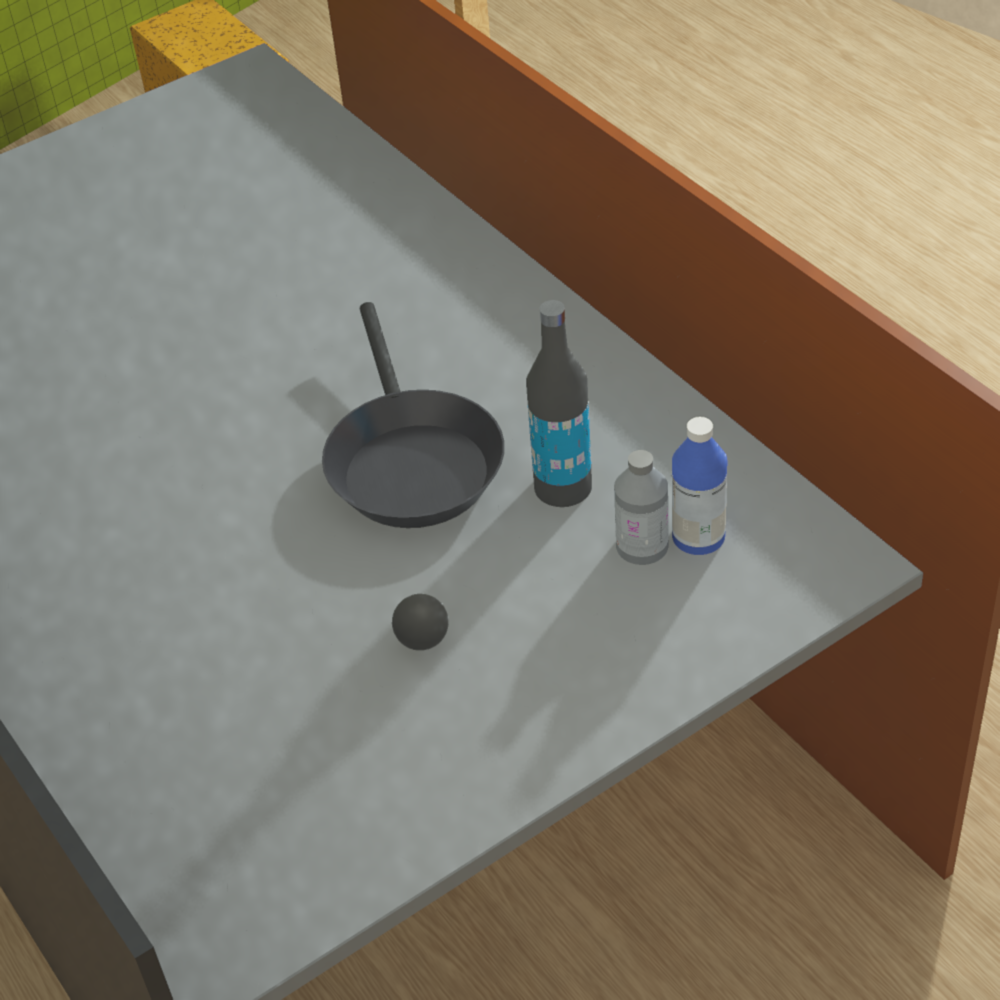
### Can you see whether the bottle near (699, 491) or the spot at pixel (452, 86) is farther from the camera?
The spot at pixel (452, 86).

### If you stretched a string from the pan near (411, 449) straight to the bottle near (699, 491), how long would it be?
approx 0.44 m

### distance from camera to the ball near (420, 622)?
2.21 m.

### what is distance between the spot at pixel (221, 526) and the ball near (420, 622)
My estimate is 0.36 m.

### Give me the direct distance from the spot at pixel (642, 548) to the spot at pixel (204, 531).
Straight line: 0.57 m.

### What is the true 3D distance from the spot at pixel (357, 492) to the spot at pixel (452, 86)?
The distance is about 0.90 m.

### Check whether the distance from the camera to the spot at pixel (642, 548) is below 4 m. True or false?
true

### Say the depth of the pan near (411, 449).
2.50 m.

